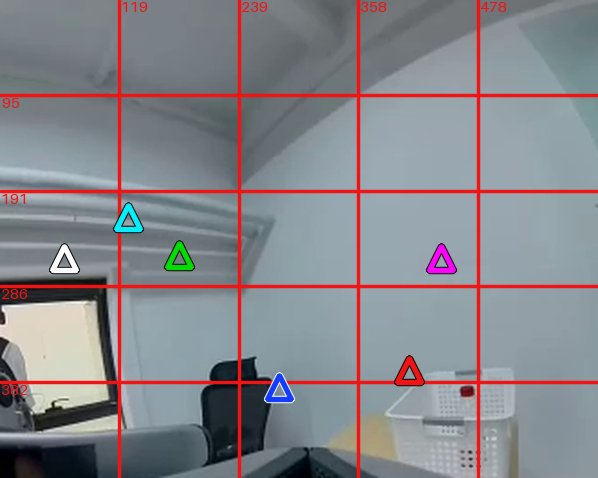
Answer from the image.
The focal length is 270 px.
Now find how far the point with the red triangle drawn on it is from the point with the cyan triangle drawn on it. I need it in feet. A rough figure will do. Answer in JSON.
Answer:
{"answer_ft": 6}
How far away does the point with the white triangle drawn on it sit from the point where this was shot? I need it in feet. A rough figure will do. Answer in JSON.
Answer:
{"answer_ft": 5}
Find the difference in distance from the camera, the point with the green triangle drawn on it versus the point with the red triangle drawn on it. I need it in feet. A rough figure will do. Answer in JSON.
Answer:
{"answer_ft": 2}
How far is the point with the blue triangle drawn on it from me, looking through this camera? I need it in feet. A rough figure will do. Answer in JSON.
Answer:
{"answer_ft": 6}
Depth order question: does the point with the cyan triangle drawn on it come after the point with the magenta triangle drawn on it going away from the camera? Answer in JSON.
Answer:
{"answer": true}
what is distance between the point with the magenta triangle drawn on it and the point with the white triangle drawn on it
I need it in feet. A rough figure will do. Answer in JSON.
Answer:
{"answer_ft": 7}
